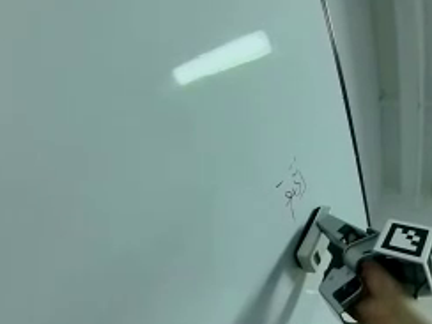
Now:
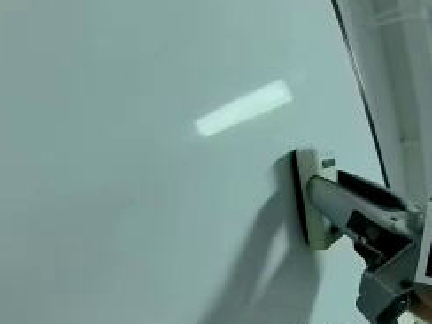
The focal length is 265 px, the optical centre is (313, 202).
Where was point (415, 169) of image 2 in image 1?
[391, 129]
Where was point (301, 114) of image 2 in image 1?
[281, 97]
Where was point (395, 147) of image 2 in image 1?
[373, 107]
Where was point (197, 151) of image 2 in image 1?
[198, 141]
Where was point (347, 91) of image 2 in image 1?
[324, 69]
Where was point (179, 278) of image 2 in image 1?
[187, 239]
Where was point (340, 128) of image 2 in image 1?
[315, 105]
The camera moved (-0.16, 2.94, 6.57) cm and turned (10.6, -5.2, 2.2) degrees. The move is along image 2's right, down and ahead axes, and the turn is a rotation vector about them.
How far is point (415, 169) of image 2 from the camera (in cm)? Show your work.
In image 1: (391, 129)
Lens distortion: small
Without the rotation = (391, 129) rotated by (-10.6, 5.2, -2.2) degrees = (413, 175)
Parallax in y = 175 - 169 = 6 px, too small to triangulate
Depth by eye ≈ 251.2 cm
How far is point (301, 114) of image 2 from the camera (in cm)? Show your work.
In image 1: (281, 97)
Lens distortion: too large to triangulate
Depth by eye ≈ 31.0 cm
